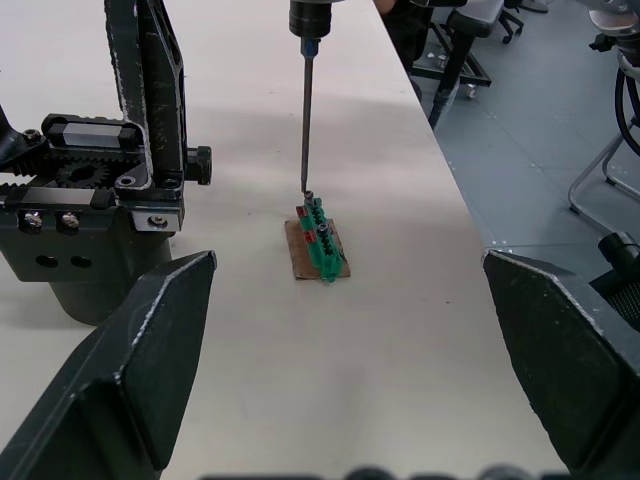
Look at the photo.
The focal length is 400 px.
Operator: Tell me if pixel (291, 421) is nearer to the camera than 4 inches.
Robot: no
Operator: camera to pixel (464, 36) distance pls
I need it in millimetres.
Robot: approx. 791 millimetres
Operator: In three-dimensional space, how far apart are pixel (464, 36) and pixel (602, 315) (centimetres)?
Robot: approx. 87.2 centimetres
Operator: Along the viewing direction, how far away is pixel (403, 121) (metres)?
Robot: approx. 0.320 metres
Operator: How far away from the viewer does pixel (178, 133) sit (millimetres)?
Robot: approx. 122 millimetres
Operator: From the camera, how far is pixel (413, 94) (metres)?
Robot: approx. 0.359 metres
